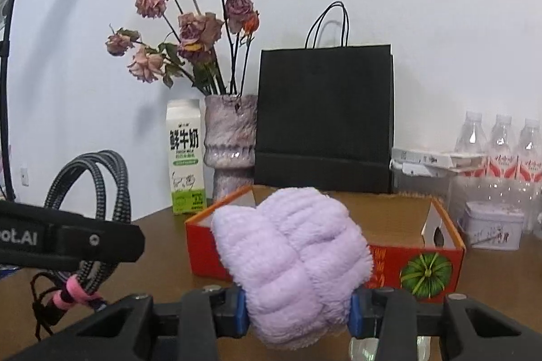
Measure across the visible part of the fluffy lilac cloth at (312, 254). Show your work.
Real size ≈ 4.8 cm
Endpoints: (241, 288), (362, 231)
Apparent size = √((362 - 241)² + (288 - 231)²) = 134 px
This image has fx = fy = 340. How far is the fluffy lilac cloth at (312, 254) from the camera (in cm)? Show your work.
Distance from the camera = focal length · real size / apparent size = 340 · 4.8 / 134 = 12.2 cm
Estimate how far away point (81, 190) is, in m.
1.050
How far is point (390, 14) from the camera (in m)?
0.594
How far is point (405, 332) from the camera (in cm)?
7.2
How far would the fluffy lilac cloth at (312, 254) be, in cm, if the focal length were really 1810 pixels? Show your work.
Distance from the camera = focal length · real size / apparent size = 1810 · 4.8 / 134 = 64.8 cm
